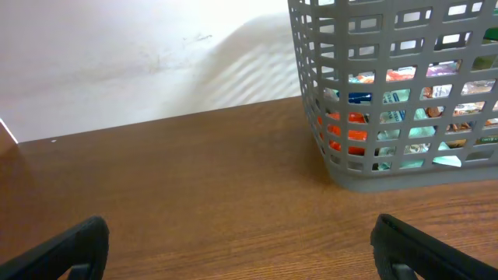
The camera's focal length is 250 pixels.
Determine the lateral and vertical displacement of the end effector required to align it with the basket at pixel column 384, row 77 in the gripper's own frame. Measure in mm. 126 mm to the right; 22 mm up
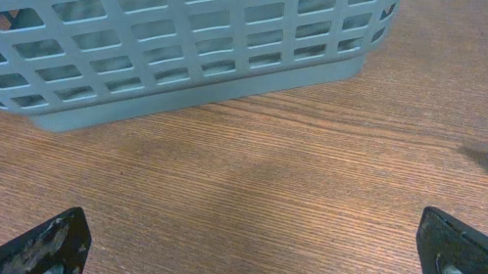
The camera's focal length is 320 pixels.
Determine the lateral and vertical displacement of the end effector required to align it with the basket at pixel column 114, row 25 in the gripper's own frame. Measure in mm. 89 mm to the left; 36 mm up
